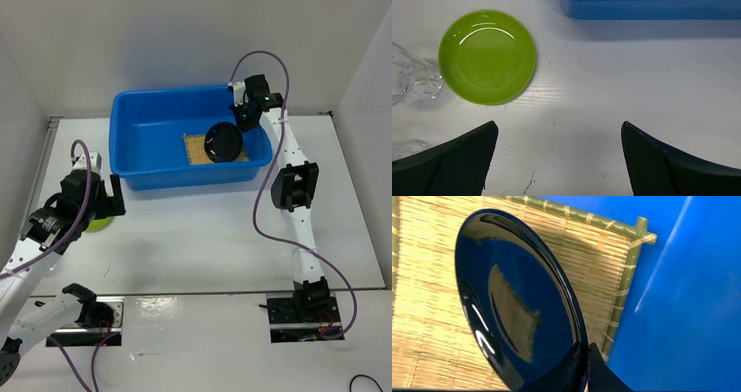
the blue bin located at (691, 279) depth along approach from the fingertips: 87 mm
fingertips to the small black plate located at (513, 304): 62 mm
